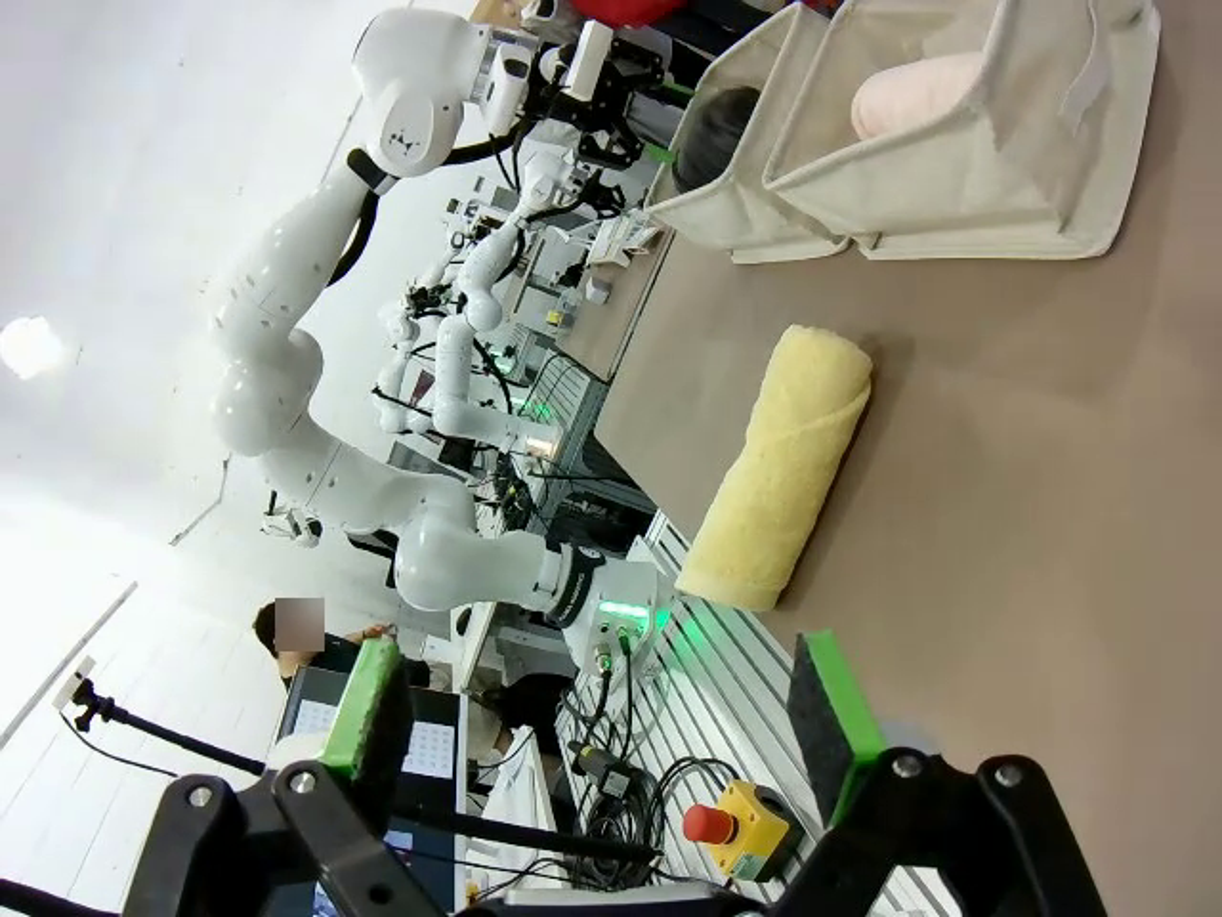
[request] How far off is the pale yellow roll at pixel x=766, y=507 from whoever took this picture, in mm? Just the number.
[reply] 489
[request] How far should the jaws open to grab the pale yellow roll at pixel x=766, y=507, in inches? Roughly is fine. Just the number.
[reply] 3
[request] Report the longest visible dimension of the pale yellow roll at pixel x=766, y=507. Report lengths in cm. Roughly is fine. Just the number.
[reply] 21
